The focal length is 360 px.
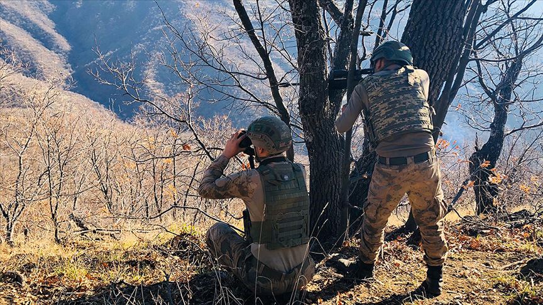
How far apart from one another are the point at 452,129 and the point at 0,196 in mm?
56065

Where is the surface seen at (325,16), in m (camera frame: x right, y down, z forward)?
(0.71, -1.78, 4.71)

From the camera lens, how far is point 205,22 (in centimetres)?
455

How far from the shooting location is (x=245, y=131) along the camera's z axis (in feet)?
8.74

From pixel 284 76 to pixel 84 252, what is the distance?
2702 mm

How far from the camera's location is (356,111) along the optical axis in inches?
110

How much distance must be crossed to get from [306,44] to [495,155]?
666 cm

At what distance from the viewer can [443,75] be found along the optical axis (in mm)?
3754

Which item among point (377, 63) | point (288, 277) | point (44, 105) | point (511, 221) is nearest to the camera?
point (288, 277)

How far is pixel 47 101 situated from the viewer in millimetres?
9672

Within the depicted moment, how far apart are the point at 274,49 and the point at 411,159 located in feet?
6.98

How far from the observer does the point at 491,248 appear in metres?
3.81

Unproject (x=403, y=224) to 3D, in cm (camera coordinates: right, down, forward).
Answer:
(166, 92, 453)

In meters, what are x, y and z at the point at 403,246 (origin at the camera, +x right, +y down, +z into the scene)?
(1.38, 0.98, 3.76)

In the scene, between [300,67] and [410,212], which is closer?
[300,67]

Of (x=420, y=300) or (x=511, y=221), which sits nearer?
(x=420, y=300)

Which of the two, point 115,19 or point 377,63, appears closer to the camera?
point 377,63

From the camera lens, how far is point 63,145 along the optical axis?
11.8m

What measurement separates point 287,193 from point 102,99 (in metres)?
60.2

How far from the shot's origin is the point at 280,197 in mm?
2393

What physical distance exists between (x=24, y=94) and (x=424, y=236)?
32.9 ft

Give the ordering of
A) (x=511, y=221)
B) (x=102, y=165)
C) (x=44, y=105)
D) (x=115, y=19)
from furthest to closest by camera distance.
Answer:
(x=115, y=19), (x=102, y=165), (x=44, y=105), (x=511, y=221)

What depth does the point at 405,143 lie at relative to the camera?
266cm
